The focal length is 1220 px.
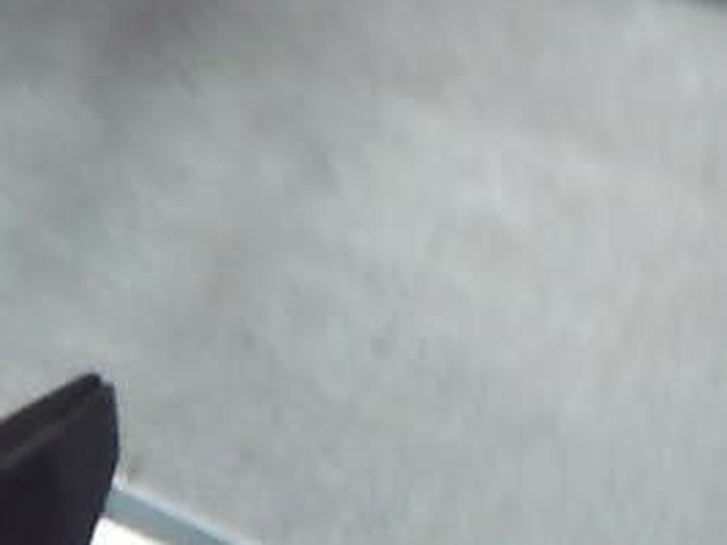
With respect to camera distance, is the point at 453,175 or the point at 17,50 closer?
the point at 453,175

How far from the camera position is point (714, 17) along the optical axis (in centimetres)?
44.7

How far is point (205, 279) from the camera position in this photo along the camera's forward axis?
50.2 cm

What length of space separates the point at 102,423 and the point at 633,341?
0.317 m

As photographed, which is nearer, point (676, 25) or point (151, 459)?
point (676, 25)

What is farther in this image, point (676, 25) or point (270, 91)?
point (270, 91)

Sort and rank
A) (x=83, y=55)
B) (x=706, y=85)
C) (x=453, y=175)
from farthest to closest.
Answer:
(x=83, y=55) > (x=453, y=175) > (x=706, y=85)

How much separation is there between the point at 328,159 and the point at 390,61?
48 millimetres

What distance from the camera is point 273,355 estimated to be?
48.0cm

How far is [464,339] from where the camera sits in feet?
1.477

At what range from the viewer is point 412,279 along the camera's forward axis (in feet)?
1.528

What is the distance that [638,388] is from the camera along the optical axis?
41.9 centimetres

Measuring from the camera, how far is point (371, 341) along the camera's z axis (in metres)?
0.465

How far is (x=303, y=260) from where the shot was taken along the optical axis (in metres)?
0.487

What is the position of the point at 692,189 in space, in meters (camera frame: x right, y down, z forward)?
(0.118, -0.029, 0.431)

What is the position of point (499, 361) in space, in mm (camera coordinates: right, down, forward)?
(48, 32, 442)

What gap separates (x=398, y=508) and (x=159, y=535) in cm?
9.4

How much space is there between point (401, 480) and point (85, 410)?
32.7 centimetres

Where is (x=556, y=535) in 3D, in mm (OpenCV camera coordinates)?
(64, 87, 417)

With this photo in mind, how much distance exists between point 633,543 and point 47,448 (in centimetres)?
31.9

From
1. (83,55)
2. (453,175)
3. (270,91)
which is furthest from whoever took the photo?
(83,55)

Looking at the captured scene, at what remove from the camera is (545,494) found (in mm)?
422

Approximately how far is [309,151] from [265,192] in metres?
0.024
